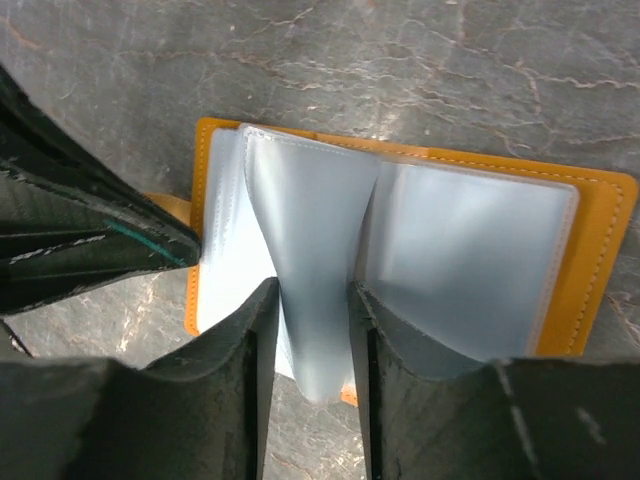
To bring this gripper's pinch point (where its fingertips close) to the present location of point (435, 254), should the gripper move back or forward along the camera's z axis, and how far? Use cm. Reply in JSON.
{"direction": "back", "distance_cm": 2.0}

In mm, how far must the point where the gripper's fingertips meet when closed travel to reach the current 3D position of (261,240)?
28

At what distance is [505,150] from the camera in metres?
0.126

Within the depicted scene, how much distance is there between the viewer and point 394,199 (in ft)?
0.441

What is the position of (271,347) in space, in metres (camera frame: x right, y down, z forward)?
(-0.015, 0.034, 0.125)

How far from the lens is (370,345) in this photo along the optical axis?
96mm

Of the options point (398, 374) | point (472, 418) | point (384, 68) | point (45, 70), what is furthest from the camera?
point (45, 70)

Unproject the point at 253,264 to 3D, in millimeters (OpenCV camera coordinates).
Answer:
(-27, 9, 161)

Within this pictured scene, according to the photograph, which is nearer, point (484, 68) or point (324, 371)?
point (484, 68)

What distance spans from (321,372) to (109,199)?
0.100m

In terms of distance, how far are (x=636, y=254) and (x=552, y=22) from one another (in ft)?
0.240

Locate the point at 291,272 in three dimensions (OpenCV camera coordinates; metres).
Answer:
(-0.009, 0.010, 0.132)

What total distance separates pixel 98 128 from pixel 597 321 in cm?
23.6

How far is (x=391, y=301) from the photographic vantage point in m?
0.139

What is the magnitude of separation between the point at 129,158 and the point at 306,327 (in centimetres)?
13.1

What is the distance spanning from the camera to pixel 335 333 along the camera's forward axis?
14.5 cm

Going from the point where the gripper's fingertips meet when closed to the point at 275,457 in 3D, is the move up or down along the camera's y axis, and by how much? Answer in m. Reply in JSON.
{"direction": "down", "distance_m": 0.086}

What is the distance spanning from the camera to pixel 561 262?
118 mm

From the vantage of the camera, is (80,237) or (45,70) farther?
(45,70)

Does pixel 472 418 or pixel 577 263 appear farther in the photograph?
pixel 577 263

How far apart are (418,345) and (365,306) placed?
0.030 m

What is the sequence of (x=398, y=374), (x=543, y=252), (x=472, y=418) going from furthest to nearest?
1. (x=543, y=252)
2. (x=398, y=374)
3. (x=472, y=418)

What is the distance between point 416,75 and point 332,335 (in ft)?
0.317

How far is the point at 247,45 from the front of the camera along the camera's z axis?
0.524 feet

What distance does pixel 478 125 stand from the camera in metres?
0.128

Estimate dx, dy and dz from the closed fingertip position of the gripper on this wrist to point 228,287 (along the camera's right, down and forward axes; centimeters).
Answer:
(-3.7, 0.2, 2.0)

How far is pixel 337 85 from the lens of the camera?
14.6cm
